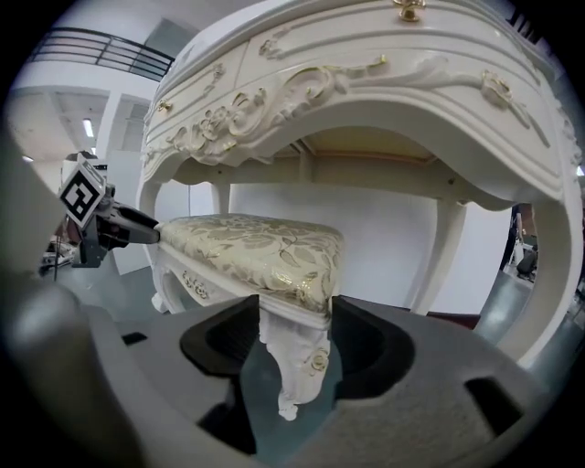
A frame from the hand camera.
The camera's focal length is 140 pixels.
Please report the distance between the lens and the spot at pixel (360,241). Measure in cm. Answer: about 47.4 cm
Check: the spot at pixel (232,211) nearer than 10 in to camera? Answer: no
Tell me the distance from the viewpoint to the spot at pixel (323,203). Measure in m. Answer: about 0.508 m
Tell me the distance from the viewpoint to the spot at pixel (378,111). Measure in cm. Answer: about 7.0 cm
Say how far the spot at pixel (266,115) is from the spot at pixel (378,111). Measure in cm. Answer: about 8.8 cm
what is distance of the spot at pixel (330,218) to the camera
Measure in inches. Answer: about 19.9 in
